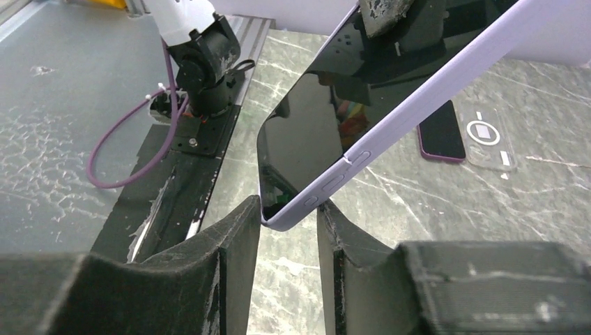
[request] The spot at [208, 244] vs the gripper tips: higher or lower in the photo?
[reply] lower
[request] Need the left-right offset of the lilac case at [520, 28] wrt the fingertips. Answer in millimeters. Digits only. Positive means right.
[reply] 70
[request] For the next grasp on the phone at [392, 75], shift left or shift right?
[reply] right
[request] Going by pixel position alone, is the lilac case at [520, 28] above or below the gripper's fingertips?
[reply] above
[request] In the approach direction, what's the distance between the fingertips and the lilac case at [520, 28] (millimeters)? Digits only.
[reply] 5
